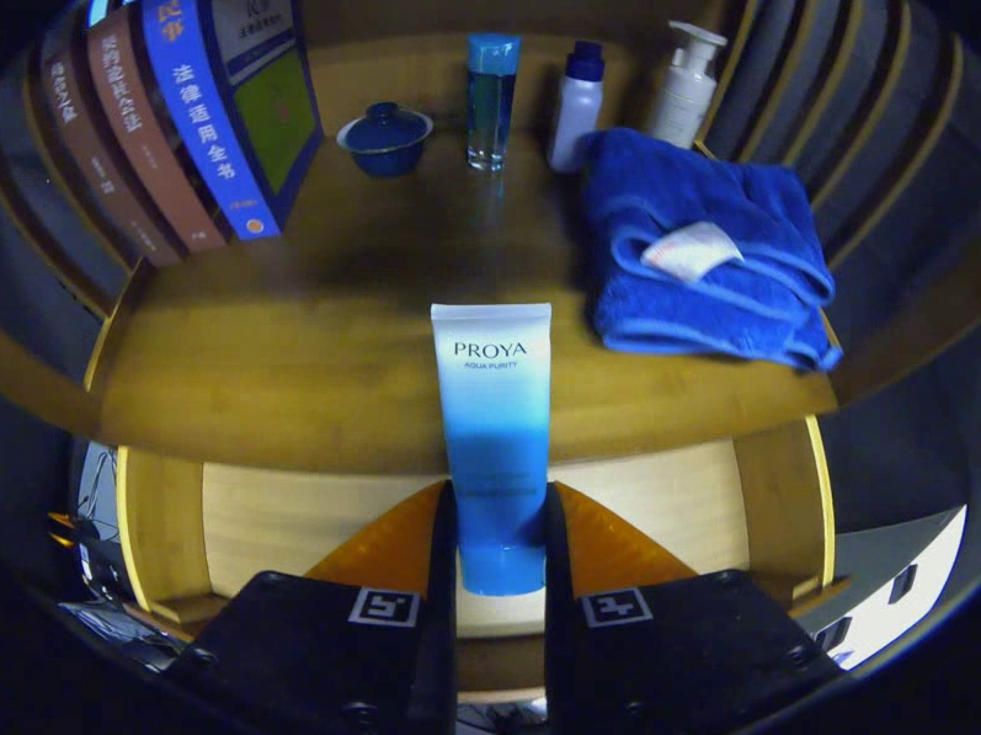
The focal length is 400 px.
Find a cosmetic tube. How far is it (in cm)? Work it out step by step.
Pixel: (494, 426)
Opposite edges: (447, 450), (548, 449)
Span in pixels = sqrt((548 - 447)^2 + (450 - 449)^2) = 101 px
Physical span ≈ 3.1 cm
Depth = focal length * physical span / span in pixels = 400 * 3.1 / 101 = 12.3 cm
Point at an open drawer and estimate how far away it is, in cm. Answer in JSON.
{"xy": [324, 512], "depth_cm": 26.6}
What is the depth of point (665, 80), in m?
0.247
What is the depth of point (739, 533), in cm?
26.8
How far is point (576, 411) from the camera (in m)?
0.210
